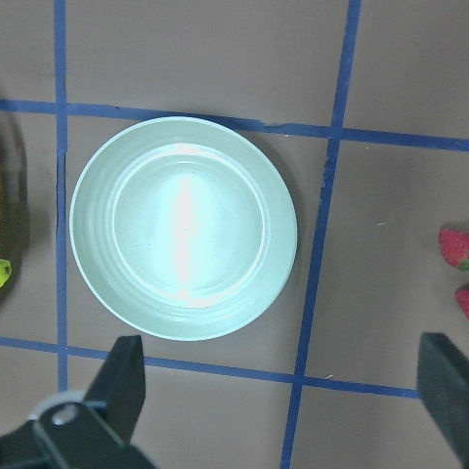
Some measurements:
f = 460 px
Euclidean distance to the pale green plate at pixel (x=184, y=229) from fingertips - 26.2 cm.
